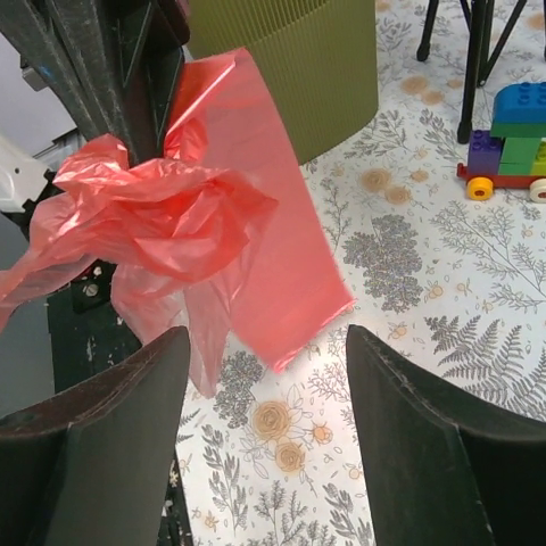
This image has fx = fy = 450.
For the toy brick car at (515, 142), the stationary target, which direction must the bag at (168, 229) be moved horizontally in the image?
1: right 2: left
1

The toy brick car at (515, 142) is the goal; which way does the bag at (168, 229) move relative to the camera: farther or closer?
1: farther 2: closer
1

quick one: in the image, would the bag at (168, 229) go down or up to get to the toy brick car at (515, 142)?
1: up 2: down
1

